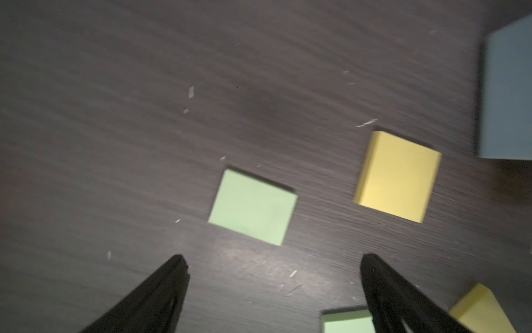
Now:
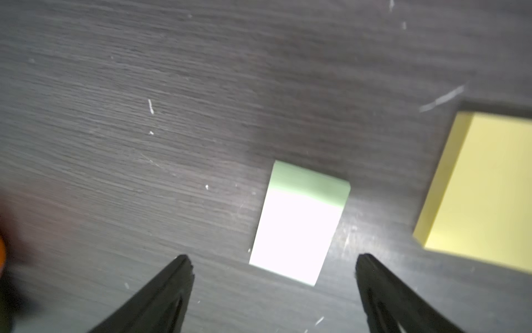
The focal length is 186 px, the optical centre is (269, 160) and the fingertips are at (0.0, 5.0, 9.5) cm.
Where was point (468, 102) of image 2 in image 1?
[378, 126]
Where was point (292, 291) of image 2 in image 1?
[259, 246]
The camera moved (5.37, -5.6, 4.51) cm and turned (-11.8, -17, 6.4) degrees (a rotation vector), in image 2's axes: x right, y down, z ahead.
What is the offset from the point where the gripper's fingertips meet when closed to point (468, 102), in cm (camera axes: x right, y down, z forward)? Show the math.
In image 1: (378, 126)
Lens distortion: small
Corrected for the turn = (378, 126) rotated by (11.8, 17, -6.4) degrees = (477, 47)
Disparity in y = 47 - 102 = -55 px
Pixels from centre = 47 - 160 = -113 px
Depth = (focal length * move down - pixels from centre * move ahead) / disparity = (186 * (-5.6) - (-113) * 4.51) / (-55) = (-1041.6 - (-509.63)) / (-55) = -531.97 / (-55) = 9.7 cm
Right of the camera ≈ 10.4 cm
Down from the camera ≈ -2.8 cm
Offset = (right, down, depth) - fingertips = (10.4, -2.8, 9.7) - (0.0, 5.0, 9.5) = (10.4, -7.8, 0.2) cm
If I closed now, would that point be between the fingertips? no
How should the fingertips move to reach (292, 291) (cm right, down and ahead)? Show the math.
In image 1: (259, 246)
Lens distortion: small
Corrected for the turn = (259, 246) rotated by (11.8, 17, -6.4) degrees = (321, 202)
Disparity in y = 202 - 291 = -89 px
Pixels from centre = 202 - 160 = 42 px
Depth = (focal length * move down - pixels from centre * move ahead) / disparity = (186 * (-5.6) - 42 * 4.51) / (-89) = (-1041.6 - 189.42) / (-89) = -1231.02 / (-89) = 13.8 cm
Right of the camera ≈ 1.7 cm
Down from the camera ≈ 9.1 cm
Offset = (right, down, depth) - fingertips = (1.7, 9.1, 13.8) - (0.0, 5.0, 9.5) = (1.7, 4.1, 4.3) cm
If I closed now, would that point be between the fingertips? no
